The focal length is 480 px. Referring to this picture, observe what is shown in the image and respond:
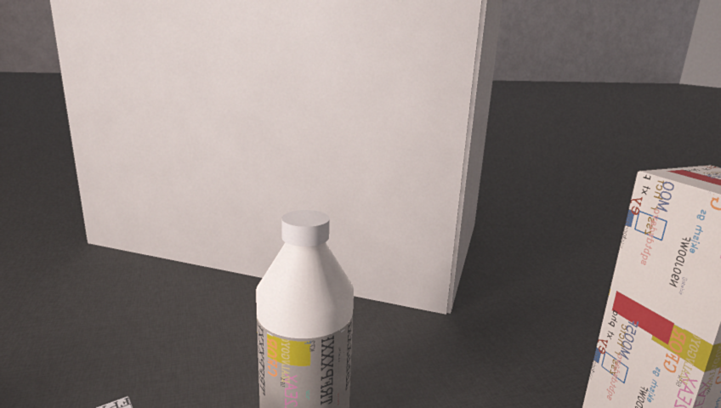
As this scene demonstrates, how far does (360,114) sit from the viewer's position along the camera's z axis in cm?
47.4

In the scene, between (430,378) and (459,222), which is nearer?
(430,378)

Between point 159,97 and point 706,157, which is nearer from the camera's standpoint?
point 159,97

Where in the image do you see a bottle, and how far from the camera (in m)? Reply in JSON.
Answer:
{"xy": [304, 320], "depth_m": 0.289}

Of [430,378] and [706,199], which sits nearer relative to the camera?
[706,199]

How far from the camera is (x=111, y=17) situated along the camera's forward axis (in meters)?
0.529

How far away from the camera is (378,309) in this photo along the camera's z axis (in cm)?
51.4

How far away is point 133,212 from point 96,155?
0.272ft

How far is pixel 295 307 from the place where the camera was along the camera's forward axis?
289 mm

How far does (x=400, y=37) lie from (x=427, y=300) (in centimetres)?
26.8

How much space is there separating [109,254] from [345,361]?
1.415 feet

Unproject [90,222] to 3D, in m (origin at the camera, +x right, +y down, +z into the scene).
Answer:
(-0.355, 0.024, 0.631)

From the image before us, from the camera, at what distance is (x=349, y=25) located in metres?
0.452

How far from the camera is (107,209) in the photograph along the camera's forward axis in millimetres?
615

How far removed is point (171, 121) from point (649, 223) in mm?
478

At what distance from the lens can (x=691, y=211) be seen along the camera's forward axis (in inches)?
10.72

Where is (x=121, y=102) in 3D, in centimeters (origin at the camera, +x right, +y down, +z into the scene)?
(-27.9, -11.8, 55.9)

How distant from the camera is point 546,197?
0.925 meters
